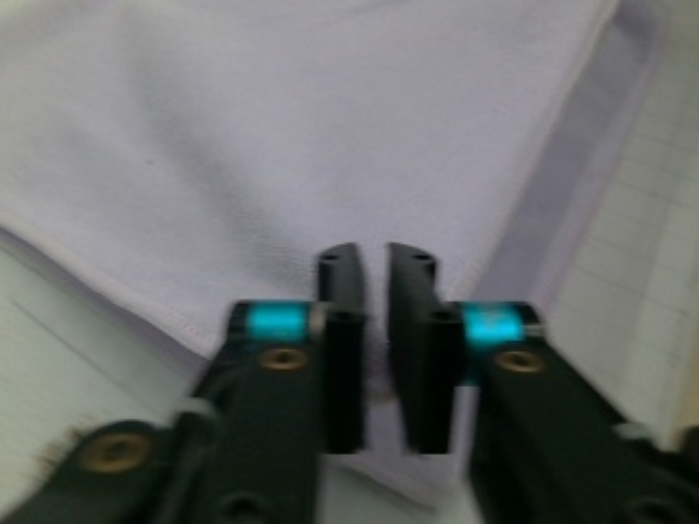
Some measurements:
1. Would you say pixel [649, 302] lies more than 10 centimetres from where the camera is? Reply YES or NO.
YES
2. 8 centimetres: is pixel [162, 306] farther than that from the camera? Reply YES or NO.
YES
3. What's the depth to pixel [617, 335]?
Approximately 18.2 centimetres
